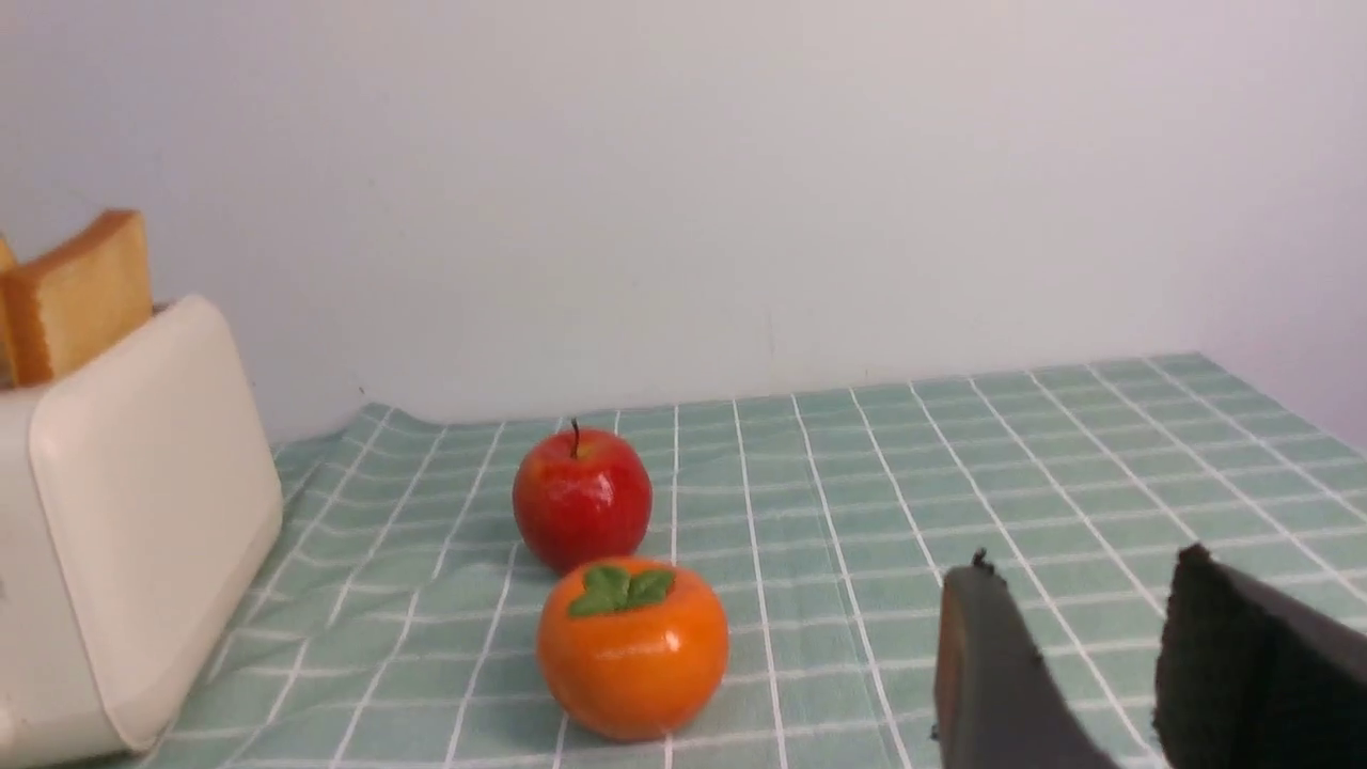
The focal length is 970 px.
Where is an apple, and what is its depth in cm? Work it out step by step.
Position in the image: (581, 482)
Opposite edges: (514, 512), (647, 474)
Size in pixels = sqrt((647 - 514)^2 + (512 - 474)^2) = 138 px
Actual size: about 7.3 cm
Depth = focal length * actual size / size in pixels = 970 * 7.3 / 138 = 51.3 cm
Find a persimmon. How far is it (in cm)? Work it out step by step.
Position in the image: (633, 633)
Opposite edges: (536, 649), (728, 649)
Size in pixels = 728 - 536 = 192 px
Actual size: about 8.2 cm
Depth = focal length * actual size / size in pixels = 970 * 8.2 / 192 = 41.4 cm
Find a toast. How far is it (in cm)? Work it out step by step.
Position in the image: (78, 292)
Opposite edges: (57, 247), (97, 354)
Size in pixels = sqrt((97 - 57)^2 + (354 - 247)^2) = 114 px
Actual size: about 5.0 cm
Depth = focal length * actual size / size in pixels = 970 * 5.0 / 114 = 42.5 cm
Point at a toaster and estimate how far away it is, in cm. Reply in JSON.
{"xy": [140, 482], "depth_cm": 43.1}
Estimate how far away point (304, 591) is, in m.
0.536
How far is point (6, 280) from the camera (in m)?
0.404
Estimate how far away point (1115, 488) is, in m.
0.561
